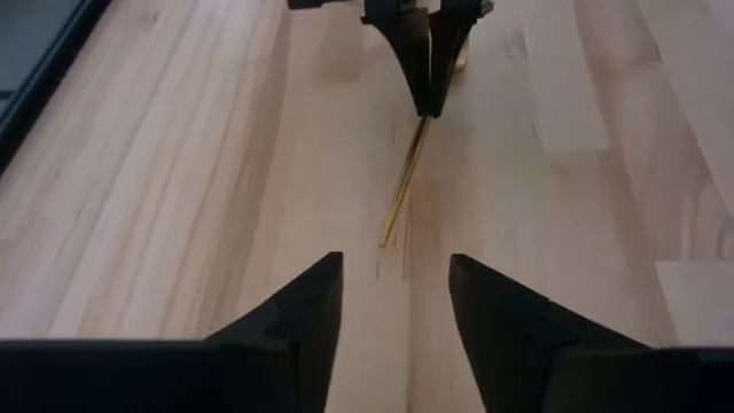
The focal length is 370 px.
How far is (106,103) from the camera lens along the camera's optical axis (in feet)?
1.22

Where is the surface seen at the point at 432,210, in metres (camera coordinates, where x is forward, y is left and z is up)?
(0.250, -0.043, 0.000)

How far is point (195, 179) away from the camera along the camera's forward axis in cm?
30.3

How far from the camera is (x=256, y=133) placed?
0.31 metres

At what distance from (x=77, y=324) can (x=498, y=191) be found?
0.31 m

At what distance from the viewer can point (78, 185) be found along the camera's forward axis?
32.5 cm

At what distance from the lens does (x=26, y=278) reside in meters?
0.29

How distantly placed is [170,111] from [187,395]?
1.227 feet

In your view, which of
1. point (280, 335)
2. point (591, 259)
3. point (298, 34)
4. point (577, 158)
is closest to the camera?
point (280, 335)

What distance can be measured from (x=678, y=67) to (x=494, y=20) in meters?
0.14

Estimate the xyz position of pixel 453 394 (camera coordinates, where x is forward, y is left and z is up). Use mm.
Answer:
(198, -45, -98)

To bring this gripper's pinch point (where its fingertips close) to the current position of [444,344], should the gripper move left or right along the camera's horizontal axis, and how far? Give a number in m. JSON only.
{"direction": "right", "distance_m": 0.032}

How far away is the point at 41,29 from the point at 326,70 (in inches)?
15.29

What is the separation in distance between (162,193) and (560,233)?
11.74 inches

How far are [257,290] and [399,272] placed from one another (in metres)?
0.10

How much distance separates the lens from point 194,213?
28.7cm

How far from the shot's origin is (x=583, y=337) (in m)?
0.06

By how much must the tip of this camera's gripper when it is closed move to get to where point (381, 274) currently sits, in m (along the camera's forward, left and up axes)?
(0.127, 0.003, -0.022)

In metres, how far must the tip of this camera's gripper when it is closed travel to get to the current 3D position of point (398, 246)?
0.13

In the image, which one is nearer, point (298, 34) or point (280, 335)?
point (280, 335)

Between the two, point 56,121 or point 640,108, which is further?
point 56,121

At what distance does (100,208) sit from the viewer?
308 mm

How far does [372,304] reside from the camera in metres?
0.23

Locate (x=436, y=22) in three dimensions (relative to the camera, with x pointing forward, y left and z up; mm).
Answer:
(221, -40, 112)

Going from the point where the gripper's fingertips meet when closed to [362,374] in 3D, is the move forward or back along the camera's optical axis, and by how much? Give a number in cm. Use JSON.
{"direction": "forward", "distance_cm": 10.1}

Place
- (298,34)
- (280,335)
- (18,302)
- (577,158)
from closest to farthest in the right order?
1. (280,335)
2. (577,158)
3. (18,302)
4. (298,34)

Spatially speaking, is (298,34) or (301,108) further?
(298,34)
